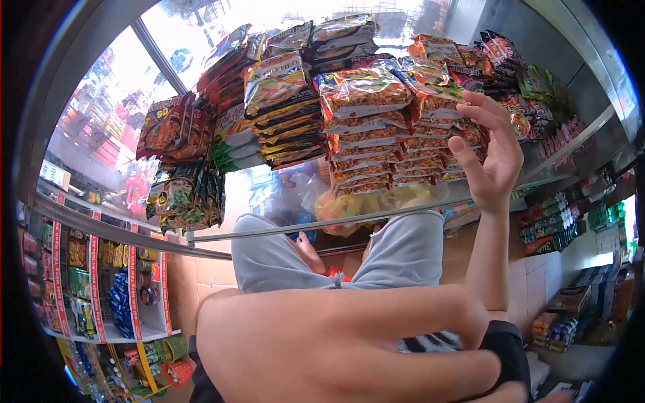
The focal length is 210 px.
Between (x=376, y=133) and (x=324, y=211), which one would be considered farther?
(x=324, y=211)

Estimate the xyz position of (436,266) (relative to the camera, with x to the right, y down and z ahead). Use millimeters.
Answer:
(260, 171, 470)

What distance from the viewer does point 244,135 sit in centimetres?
41.1

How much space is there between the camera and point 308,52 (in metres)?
0.361

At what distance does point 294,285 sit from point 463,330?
0.391m

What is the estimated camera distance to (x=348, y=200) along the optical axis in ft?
2.863

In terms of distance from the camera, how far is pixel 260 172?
1.021 metres

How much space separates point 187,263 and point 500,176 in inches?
60.86

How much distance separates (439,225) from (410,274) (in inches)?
6.59

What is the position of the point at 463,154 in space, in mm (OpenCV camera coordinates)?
(132, -47, 180)

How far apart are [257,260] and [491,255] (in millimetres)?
494

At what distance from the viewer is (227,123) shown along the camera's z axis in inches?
17.05

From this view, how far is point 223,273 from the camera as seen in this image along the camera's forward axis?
108.5cm

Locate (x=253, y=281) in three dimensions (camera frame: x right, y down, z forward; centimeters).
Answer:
(-20.7, 20.6, 46.3)

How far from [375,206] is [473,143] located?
583 mm

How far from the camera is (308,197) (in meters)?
0.956

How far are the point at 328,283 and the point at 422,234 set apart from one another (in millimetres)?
264

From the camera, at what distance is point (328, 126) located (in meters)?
0.264

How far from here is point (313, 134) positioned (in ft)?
1.394
